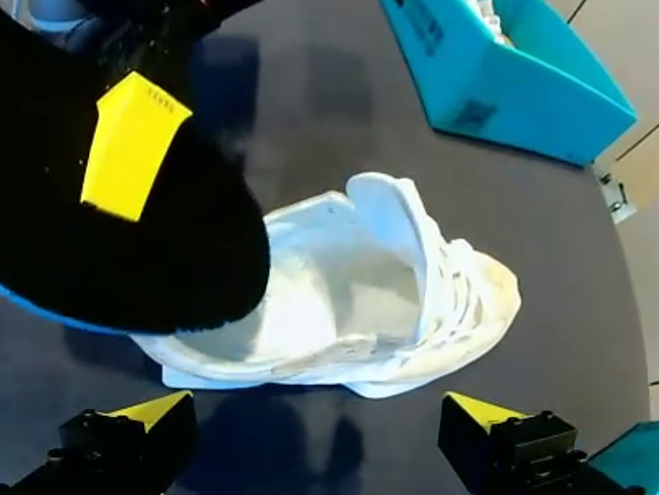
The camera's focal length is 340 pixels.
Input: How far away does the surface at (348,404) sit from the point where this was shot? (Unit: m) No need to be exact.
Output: I'd estimate 0.24 m.
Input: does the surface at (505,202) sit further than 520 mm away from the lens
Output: no
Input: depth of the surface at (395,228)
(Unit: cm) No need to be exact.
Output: 14 cm.
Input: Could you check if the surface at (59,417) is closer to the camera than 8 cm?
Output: no
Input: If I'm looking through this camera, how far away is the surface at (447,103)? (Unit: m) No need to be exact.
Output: Around 0.34 m.
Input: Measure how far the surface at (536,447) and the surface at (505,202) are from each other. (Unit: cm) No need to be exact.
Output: It comes to 35 cm.
